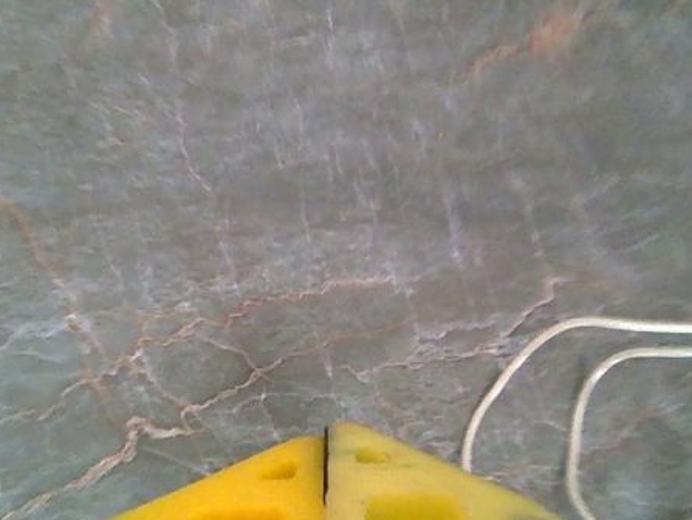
camera to the point at column 359, row 517 longer than camera to the point at column 154, row 68? Write 1 for yes and 0 for no.
0
what is distance of the point at column 607, row 220 to the camera
[meters] No need to be exact.
It's about 0.16 m away.
From this vantage point, how far off is the point at column 466, row 305, in meters? No need to be exact.
Close to 0.15 m.
Could you estimate how far the point at column 397, row 191 is from the camera, in meters? No need to be exact.
Somewhere near 0.16 m.
Estimate how far from the lens the point at column 610, row 95 is. [meters] No need to be exact.
About 0.17 m from the camera.
How far back from the lens is the point at column 527, row 308, in meters? No need to be exact.
It's roughly 0.15 m from the lens.
